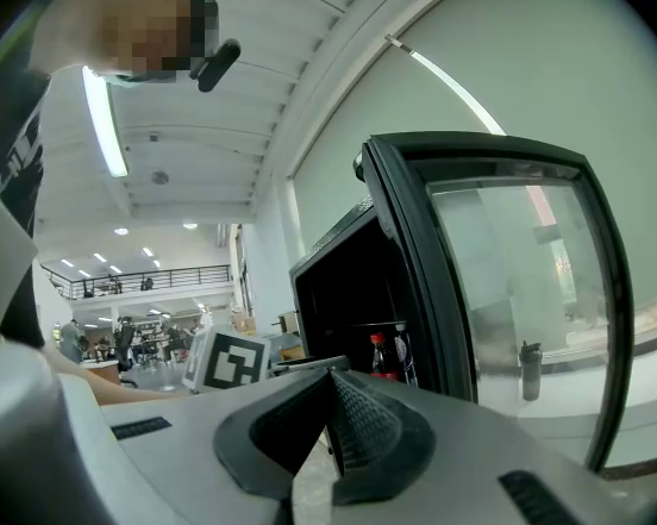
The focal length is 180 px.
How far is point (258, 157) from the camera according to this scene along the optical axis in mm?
2131

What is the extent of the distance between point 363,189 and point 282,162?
1346 mm

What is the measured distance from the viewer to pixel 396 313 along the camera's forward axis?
530 mm

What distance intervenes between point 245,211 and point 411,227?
3293 mm

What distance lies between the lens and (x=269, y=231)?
2359 millimetres

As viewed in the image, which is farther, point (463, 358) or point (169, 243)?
point (169, 243)

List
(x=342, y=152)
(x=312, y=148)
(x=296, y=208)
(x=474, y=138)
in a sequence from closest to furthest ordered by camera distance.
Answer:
(x=474, y=138) → (x=342, y=152) → (x=312, y=148) → (x=296, y=208)

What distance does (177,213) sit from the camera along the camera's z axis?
91.08 inches

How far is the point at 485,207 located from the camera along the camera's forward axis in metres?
0.137

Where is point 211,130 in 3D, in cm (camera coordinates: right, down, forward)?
(-126.5, -146.2, 154.1)

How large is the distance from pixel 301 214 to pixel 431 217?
1.990m

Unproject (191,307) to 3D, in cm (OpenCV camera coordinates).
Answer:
(-300.2, 92.9, 328.2)

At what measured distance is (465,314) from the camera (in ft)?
0.335

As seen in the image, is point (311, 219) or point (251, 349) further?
point (311, 219)

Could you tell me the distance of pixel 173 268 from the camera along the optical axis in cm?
319.1

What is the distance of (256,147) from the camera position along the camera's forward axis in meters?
1.968

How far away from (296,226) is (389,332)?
5.695 ft

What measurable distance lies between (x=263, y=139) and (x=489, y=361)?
8.396 ft

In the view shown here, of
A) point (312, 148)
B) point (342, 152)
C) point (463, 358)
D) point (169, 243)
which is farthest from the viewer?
point (169, 243)

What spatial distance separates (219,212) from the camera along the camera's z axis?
2.680 metres

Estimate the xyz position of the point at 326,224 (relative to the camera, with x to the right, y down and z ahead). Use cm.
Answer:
(-1.6, -34.2, 159.9)

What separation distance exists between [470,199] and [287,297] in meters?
1.913
